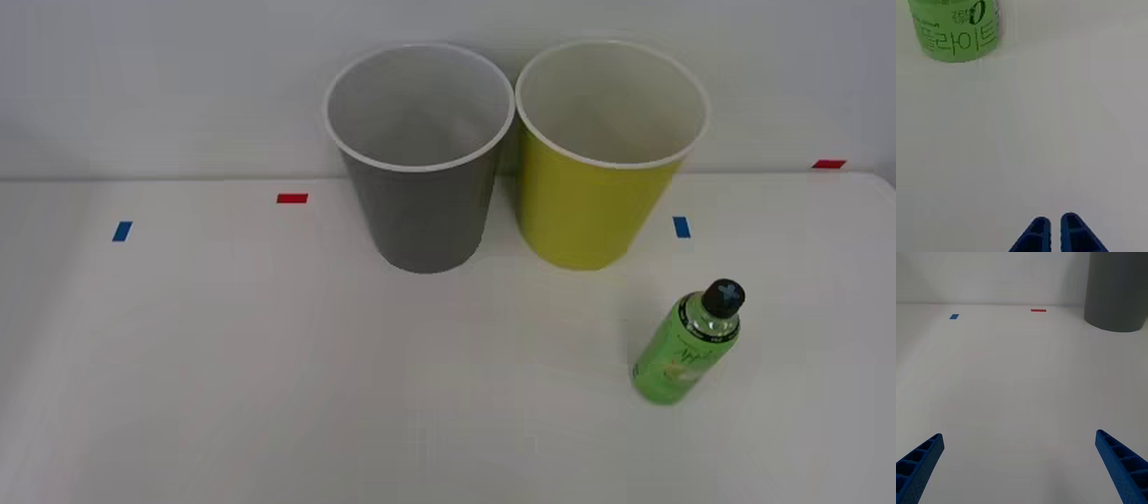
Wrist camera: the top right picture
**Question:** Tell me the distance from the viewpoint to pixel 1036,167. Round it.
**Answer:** 29 centimeters

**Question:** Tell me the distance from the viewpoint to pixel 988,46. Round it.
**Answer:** 37 centimeters

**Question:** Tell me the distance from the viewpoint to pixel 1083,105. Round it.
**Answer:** 32 centimeters

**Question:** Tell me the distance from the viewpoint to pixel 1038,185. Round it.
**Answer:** 28 centimeters

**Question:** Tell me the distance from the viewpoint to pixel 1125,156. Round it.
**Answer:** 29 centimeters

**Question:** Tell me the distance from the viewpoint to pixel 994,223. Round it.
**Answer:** 26 centimeters

